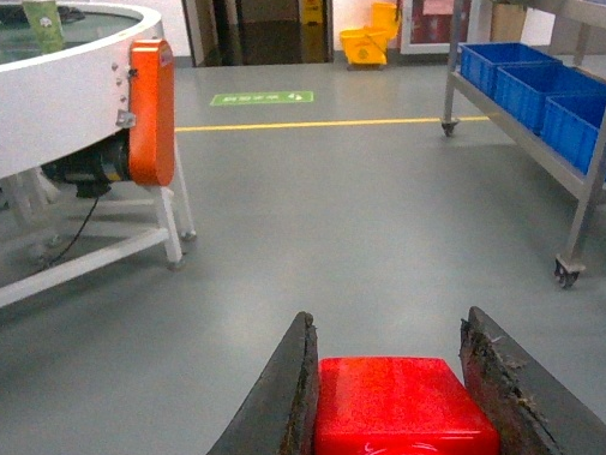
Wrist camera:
Input: Can you estimate how far the shelf near (600, 187) is from the glossy red block near (402, 423) (cm)? Digits only.
Output: 163
Input: Can you estimate how far the spot at (123, 95) is from the spot at (437, 425) (cm)? Digits only.
Output: 152
Input: Can you estimate how far the spot at (459, 409) is from the spot at (105, 178) (cm)? Digits only.
Output: 157
Input: Can you estimate how far the spot at (39, 203) is from the spot at (390, 385) (cm)? Digits only.
Output: 211
Input: Distance of the glossy red block near (402, 423) from the lens (cm)? Digits only.
Output: 8
Input: The shelf near (600, 187) is less than 200 cm from camera, true?
Output: yes
Input: From the viewpoint of this shot, is the spot at (39, 203) under 300 cm away?
Output: yes
Input: Of the two, the spot at (390, 385) and the spot at (579, 231), which is closest to the camera?
Output: spot at (390, 385)
